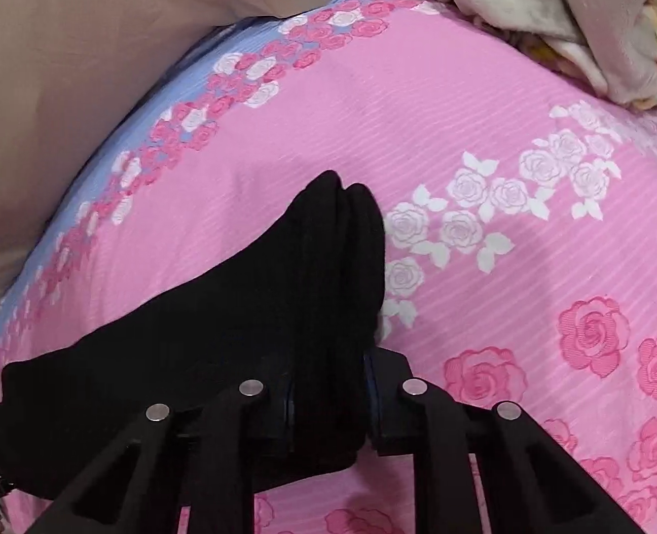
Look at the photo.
<question>The point at <80, 165> or the point at <211, 421>: which one is farther away from the camera? Reply in plain English.</question>
<answer>From the camera's viewpoint, the farther of the point at <80, 165> and the point at <211, 421> is the point at <80, 165>.</answer>
<question>The point at <172, 56> or the point at <529, 216>: which one is farther away from the camera? Reply in plain English.</question>
<answer>From the camera's viewpoint, the farther of the point at <172, 56> and the point at <529, 216> is the point at <172, 56>.</answer>
<question>The point at <116, 210> or the point at <447, 17>: which one is farther away from the camera? Reply in plain English.</question>
<answer>From the camera's viewpoint, the farther of the point at <116, 210> and the point at <447, 17> is the point at <116, 210>.</answer>
<question>Depth of the point at <401, 350> from the viewer? Reply in plain English.</question>
<answer>The picture puts the point at <401, 350> at a depth of 134 mm.</answer>
<question>What is the distance between the point at <447, 17> and the point at <529, 216>, measured point to point? Reply in plain English.</question>
<answer>Measured in 3D, the distance from the point at <447, 17> to the point at <529, 216> is 214 mm.</answer>
